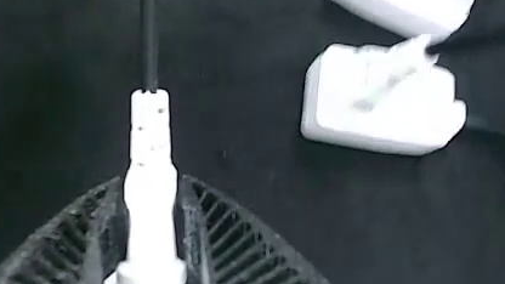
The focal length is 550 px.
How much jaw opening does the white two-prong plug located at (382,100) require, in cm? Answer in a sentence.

The true width of the white two-prong plug located at (382,100) is 5.2 centimeters.

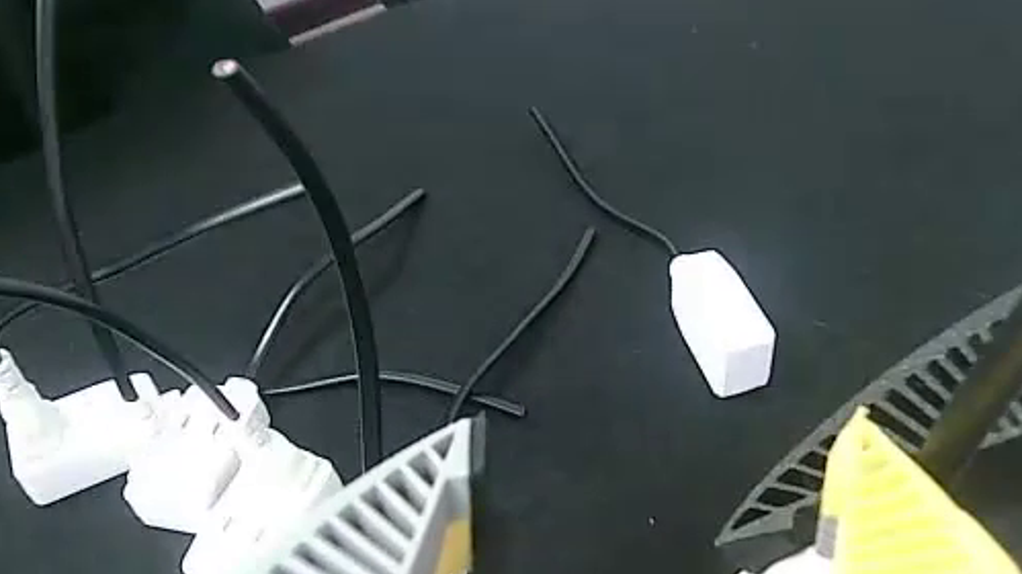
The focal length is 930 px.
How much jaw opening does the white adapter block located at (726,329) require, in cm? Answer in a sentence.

The true width of the white adapter block located at (726,329) is 2.8 centimeters.

